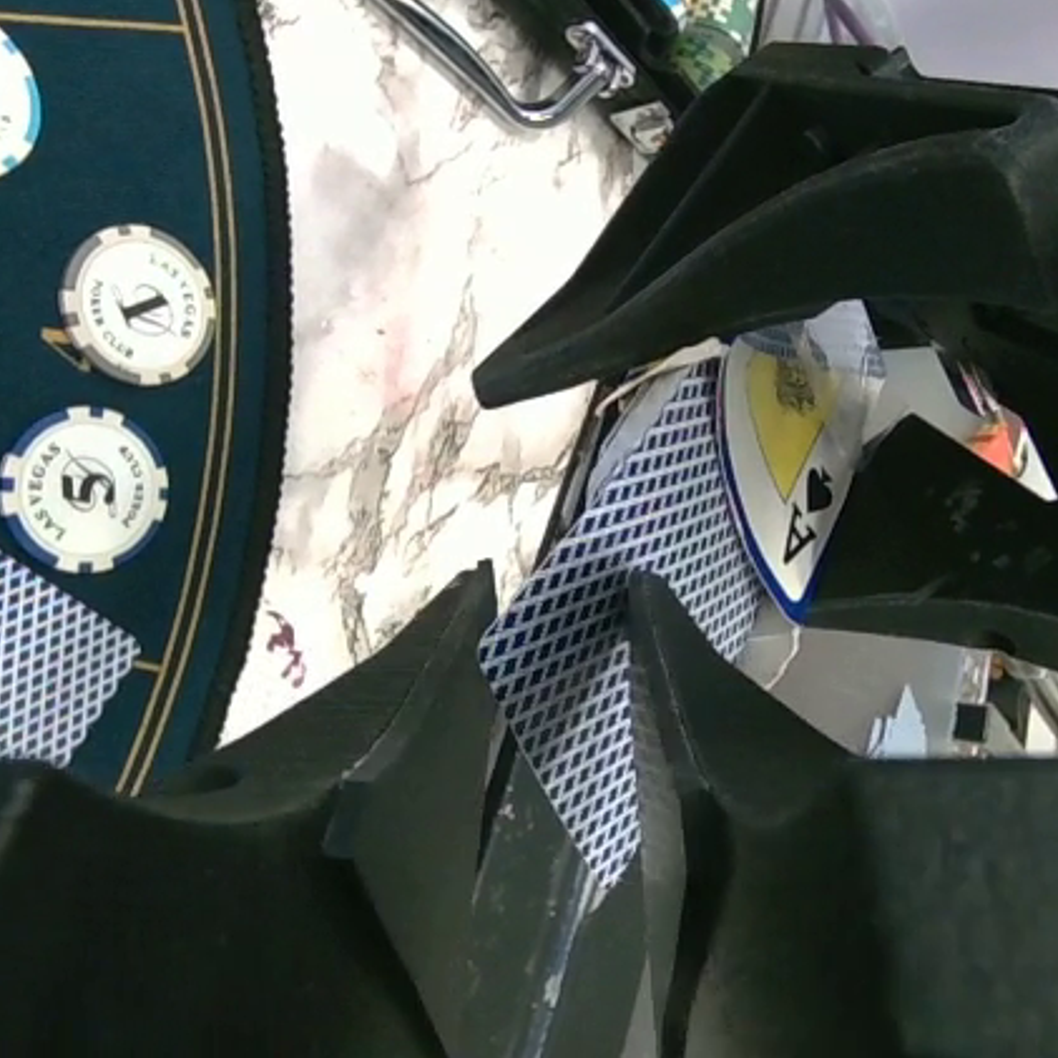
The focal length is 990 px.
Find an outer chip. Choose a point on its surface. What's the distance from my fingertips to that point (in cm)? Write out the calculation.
Where the fingertips would meet: at (559, 594), depth ≈ 14.9 cm
Outer chip: at (84, 483), depth ≈ 23.7 cm
Forward = object depth - fingertip depth = 23.7 - 14.9 = 8.8 cm
Right of the fingertips ≈ -11.9 cm
Down from the fingertips ≈ -1.5 cm
Straight-line distance = √(forward² + right² + down²) = √(8.8² + (-11.9)² + (-1.5)²) = 14.9 cm
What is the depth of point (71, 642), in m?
0.236
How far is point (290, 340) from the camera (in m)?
0.287
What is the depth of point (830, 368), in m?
0.210
